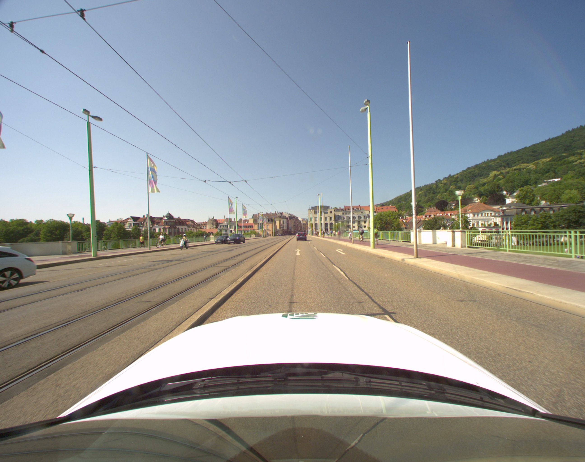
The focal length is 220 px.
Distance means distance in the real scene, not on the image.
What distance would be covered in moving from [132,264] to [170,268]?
432 centimetres

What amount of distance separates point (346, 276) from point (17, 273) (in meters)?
10.7

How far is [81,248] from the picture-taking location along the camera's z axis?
20.1 meters

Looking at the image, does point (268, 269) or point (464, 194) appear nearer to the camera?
point (268, 269)

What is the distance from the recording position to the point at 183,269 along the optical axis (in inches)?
354

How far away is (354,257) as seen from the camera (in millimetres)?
12540

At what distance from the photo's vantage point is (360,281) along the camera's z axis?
6.50 meters

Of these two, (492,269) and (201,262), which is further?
(201,262)

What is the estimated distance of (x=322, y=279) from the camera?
6816 millimetres

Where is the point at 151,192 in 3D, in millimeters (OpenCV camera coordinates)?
(-15034, -3776, 22674)

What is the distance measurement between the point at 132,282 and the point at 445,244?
709 inches

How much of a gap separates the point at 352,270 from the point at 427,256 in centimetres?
437

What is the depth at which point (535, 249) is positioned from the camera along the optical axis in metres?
9.36

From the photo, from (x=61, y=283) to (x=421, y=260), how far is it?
12783mm

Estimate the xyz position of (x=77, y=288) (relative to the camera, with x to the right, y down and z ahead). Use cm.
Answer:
(-627, 166, 628)

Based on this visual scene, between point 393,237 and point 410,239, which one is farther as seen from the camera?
point 393,237

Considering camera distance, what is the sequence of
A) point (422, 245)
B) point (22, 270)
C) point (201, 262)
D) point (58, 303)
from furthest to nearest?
1. point (422, 245)
2. point (201, 262)
3. point (22, 270)
4. point (58, 303)

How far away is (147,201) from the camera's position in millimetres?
22462

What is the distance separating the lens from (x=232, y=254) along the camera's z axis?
48.0 ft

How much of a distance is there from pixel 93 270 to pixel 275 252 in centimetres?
968

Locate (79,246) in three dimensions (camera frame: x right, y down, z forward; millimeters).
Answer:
(-19810, 1518, 19930)

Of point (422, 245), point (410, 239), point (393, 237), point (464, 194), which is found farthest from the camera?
point (393, 237)

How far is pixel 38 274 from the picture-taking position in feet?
25.2
